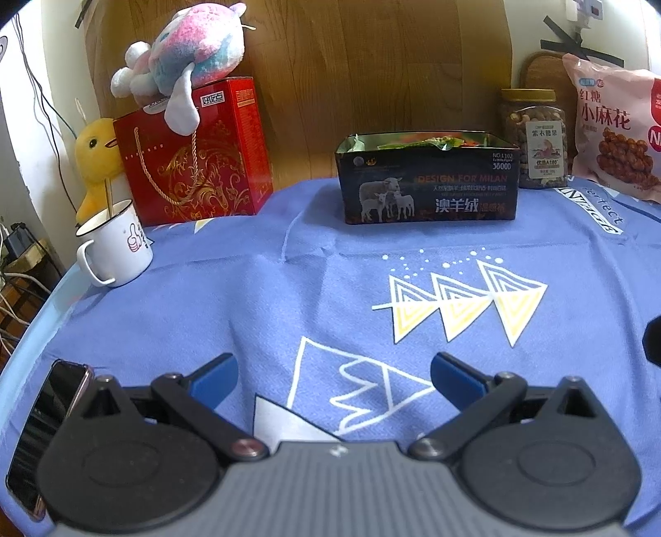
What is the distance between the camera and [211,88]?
11.91 inches

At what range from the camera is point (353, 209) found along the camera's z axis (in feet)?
1.085

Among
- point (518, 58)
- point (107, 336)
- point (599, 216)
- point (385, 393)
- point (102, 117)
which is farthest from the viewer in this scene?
point (102, 117)

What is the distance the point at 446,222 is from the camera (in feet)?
1.034

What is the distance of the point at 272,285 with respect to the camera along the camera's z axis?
0.259 metres

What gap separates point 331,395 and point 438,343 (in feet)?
0.252

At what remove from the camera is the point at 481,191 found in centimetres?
29.4

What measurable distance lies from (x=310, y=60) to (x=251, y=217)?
261 millimetres

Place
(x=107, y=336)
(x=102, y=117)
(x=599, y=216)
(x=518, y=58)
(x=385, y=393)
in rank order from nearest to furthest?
(x=385, y=393) < (x=107, y=336) < (x=599, y=216) < (x=518, y=58) < (x=102, y=117)

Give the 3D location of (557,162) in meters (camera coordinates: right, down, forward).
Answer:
(0.323, -0.178, 0.342)

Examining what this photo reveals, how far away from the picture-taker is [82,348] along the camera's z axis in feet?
0.748

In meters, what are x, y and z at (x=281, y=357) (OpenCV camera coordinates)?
(-0.037, 0.049, 0.196)

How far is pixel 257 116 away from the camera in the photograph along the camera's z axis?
402 millimetres

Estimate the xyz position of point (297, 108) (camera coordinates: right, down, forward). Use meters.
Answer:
(-0.065, -0.276, 0.428)

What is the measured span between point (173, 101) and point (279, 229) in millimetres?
216

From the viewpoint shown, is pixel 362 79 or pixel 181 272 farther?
pixel 362 79

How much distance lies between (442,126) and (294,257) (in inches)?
13.39

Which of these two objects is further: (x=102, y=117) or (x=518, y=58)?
(x=102, y=117)

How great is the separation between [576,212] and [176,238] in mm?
518

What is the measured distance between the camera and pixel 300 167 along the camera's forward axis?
1.609 feet

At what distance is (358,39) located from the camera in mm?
347

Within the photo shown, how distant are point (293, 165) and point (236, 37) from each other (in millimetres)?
241

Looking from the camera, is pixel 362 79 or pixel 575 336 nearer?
pixel 575 336
